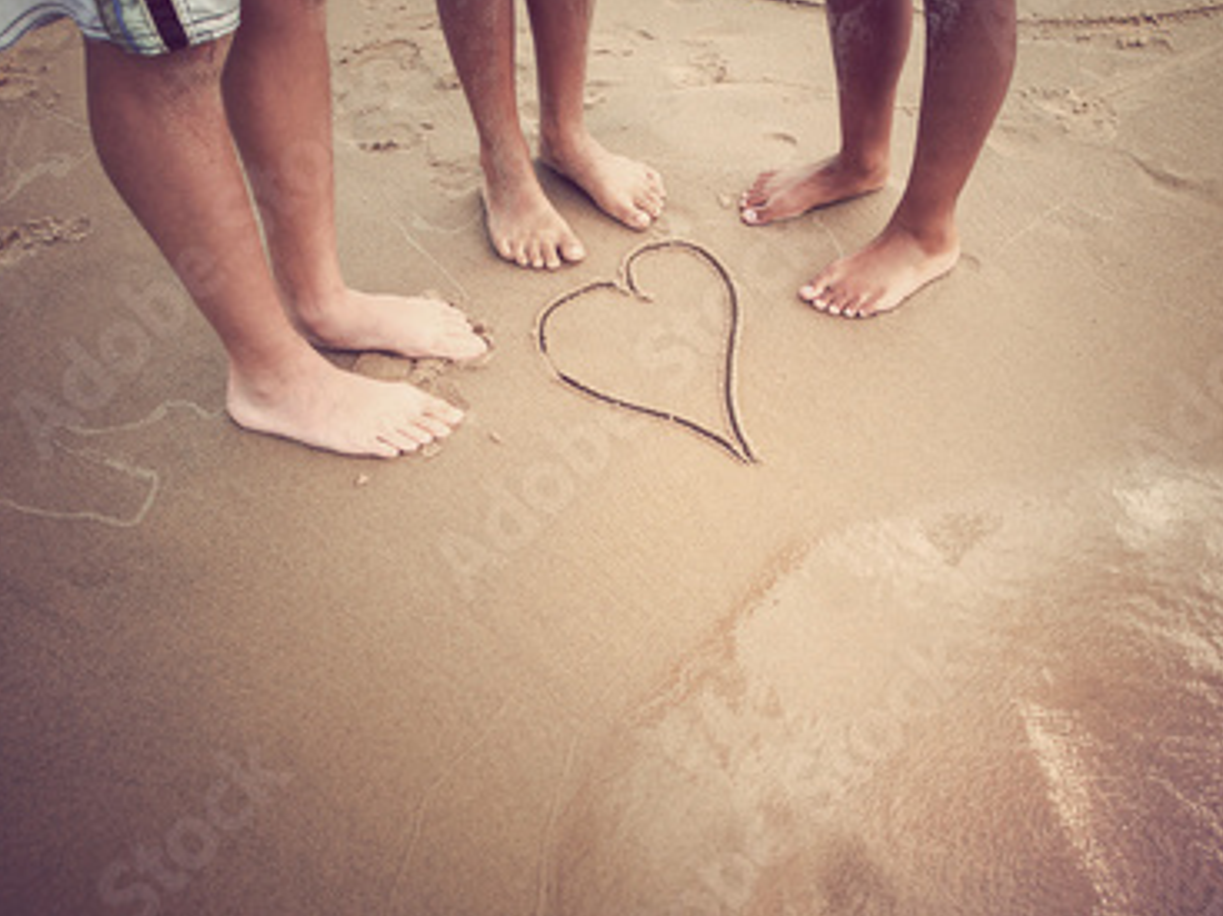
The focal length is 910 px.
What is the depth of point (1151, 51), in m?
1.345
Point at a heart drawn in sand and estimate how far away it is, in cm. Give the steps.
Position in the image: (631, 348)
Endpoints: (578, 288), (754, 454)
Size in the image = sqrt((754 - 578)**2 + (454 - 288)**2) = 242 px
True size ~ 26.0 cm
Distance from the camera = focal length * true size / size in the image = 910 * 26.0 / 242 = 97.8 cm
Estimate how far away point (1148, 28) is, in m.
1.393
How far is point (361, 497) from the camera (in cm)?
81.0
